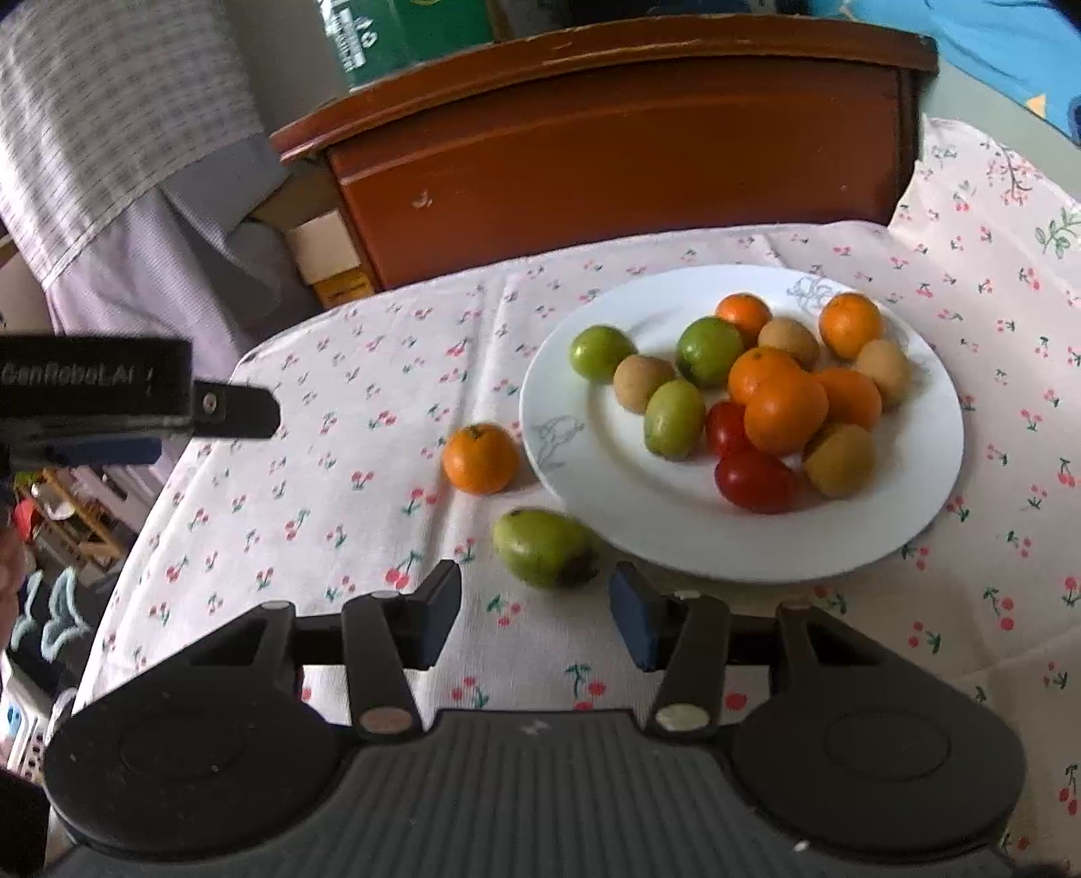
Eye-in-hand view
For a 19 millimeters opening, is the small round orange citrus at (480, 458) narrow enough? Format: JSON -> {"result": false}
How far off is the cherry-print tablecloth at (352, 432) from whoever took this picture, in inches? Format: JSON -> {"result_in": 10.7}
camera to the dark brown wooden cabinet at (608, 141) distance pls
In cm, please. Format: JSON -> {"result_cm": 29.0}
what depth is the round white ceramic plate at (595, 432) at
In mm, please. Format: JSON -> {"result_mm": 212}
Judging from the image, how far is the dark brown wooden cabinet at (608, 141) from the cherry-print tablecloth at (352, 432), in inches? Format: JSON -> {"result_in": 9.9}
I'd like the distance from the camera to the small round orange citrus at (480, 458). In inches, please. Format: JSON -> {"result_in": 8.0}
